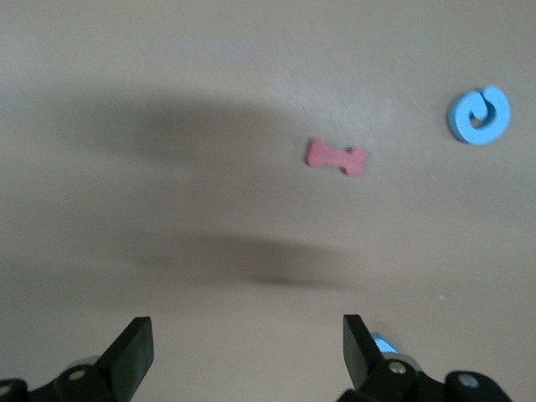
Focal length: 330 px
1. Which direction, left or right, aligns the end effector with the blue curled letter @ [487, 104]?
right
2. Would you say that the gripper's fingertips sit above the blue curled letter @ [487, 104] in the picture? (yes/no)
no
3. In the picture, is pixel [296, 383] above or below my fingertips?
below
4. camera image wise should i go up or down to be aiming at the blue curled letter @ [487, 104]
up
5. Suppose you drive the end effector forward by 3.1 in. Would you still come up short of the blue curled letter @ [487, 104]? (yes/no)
no
